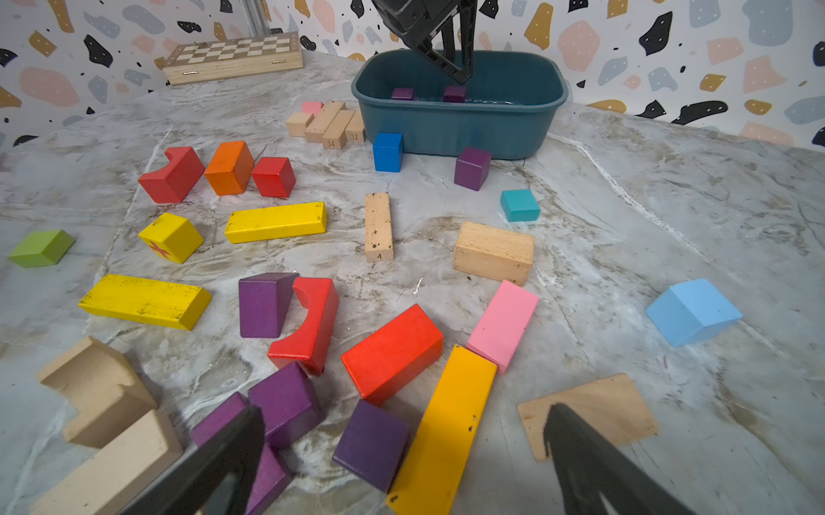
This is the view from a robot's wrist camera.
Query: nearer the camera? the teal cube at pixel column 520, row 204 or the light blue cube at pixel column 692, row 312
Result: light blue cube
Query: How far is the purple cube at pixel column 371, row 447 from where the picture was taken, in inches? Round it. Leave out the unit.
Result: 6
Query: With the gripper opened to 0.68 in, will the purple cube at pixel column 371, row 447 fit between the fingers? True or false?
Result: False
